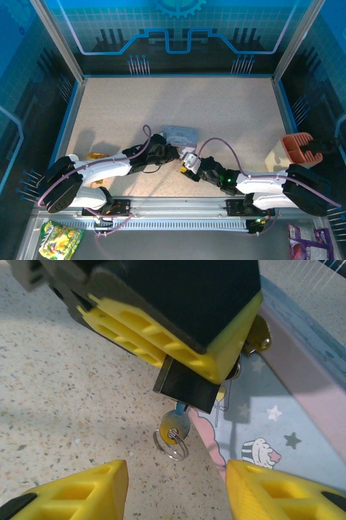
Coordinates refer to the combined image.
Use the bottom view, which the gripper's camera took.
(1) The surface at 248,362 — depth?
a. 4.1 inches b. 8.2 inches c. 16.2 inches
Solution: a. 4.1 inches
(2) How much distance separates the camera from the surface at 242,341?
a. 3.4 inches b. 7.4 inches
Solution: a. 3.4 inches
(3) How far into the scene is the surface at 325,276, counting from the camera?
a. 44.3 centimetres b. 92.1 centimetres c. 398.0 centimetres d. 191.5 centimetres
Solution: a. 44.3 centimetres
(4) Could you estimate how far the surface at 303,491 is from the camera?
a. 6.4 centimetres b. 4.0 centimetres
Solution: a. 6.4 centimetres
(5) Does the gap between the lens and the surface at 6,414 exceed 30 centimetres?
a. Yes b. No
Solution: b. No
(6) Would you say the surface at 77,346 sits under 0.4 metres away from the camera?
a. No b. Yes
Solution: b. Yes
